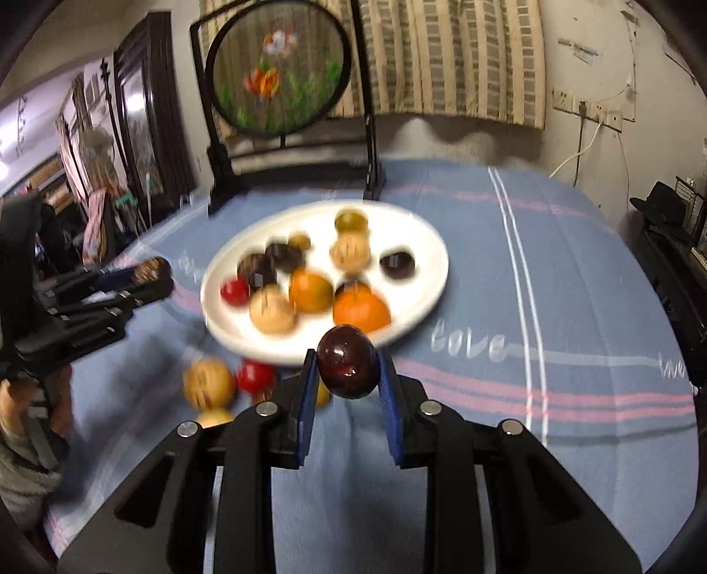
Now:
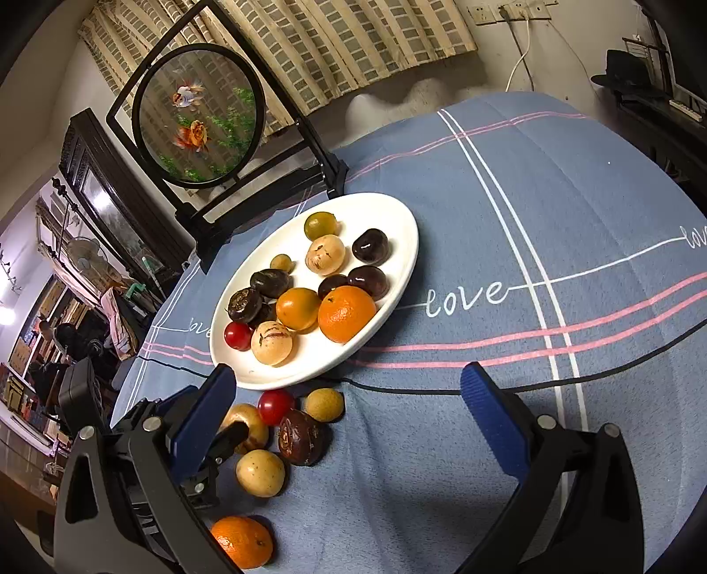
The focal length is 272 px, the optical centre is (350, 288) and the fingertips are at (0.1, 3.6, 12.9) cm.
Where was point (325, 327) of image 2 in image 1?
[339, 319]
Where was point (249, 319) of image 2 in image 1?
[259, 284]
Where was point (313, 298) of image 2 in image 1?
[327, 286]
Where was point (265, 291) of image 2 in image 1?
[277, 261]
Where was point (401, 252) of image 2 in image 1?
[425, 279]
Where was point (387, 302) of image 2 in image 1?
[401, 318]
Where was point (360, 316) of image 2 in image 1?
[373, 321]
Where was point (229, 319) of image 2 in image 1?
[232, 274]
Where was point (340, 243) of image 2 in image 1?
[368, 246]
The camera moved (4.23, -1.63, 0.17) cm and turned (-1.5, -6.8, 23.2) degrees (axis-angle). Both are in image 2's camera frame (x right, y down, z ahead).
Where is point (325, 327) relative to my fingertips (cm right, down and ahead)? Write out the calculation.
Match in image 1: (339, 319)
Lens distortion: small
Without the rotation = (339, 319) rotated by (1.5, 6.8, -23.2) degrees = (382, 307)
Disparity in x = 382 - 325 = 57 px
Pixels from centre = 382 - 350 = 32 px
Depth = (focal length · move right - pixels from centre · move ahead) / disparity = (272 · 4.23 - 32 · 0.17) / 57 = (1150.56 - 5.44) / 57 = 1145.12 / 57 = 20.1 cm
Right of the camera = (x - centre x) · depth / focal length = (325 - 350) · 20.1 / 272 = -1.8 cm
Down from the camera = (y - centre y) · depth / focal length = (327 - 288) · 20.1 / 272 = 2.9 cm
From the fingertips = (right, down, depth) - fingertips = (-1.8, 2.9, 20.1) - (0.1, 3.6, 12.9) = (-1.9, -0.7, 7.2) cm
Would the fingertips close on that exact spot? no
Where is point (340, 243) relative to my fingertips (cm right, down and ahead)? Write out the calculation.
Match in image 1: (368, 246)
Lens distortion: small
Without the rotation = (368, 246) rotated by (1.5, 6.8, -23.2) degrees = (380, 228)
Disparity in x = 380 - 340 = 40 px
Pixels from centre = 380 - 350 = 30 px
Depth = (focal length · move right - pixels from centre · move ahead) / disparity = (272 · 4.23 - 30 · 0.17) / 40 = (1150.56 - 5.1) / 40 = 1145.46 / 40 = 28.6 cm
Right of the camera = (x - centre x) · depth / focal length = (340 - 350) · 28.6 / 272 = -1.1 cm
Down from the camera = (y - centre y) · depth / focal length = (243 - 288) · 28.6 / 272 = -4.7 cm
From the fingertips = (right, down, depth) - fingertips = (-1.1, -4.7, 28.6) - (0.1, 3.6, 12.9) = (-1.2, -8.3, 15.7) cm
Would the fingertips close on that exact spot? no
